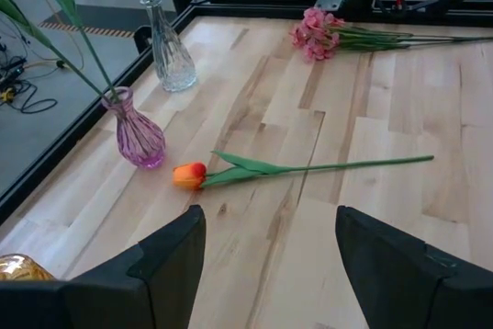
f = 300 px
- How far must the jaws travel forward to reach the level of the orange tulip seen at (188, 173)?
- About 9.8 inches.
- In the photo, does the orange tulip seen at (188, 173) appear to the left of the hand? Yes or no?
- yes
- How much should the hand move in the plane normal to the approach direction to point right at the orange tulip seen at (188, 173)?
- Left by 3.2 inches, then down by 3.1 inches.
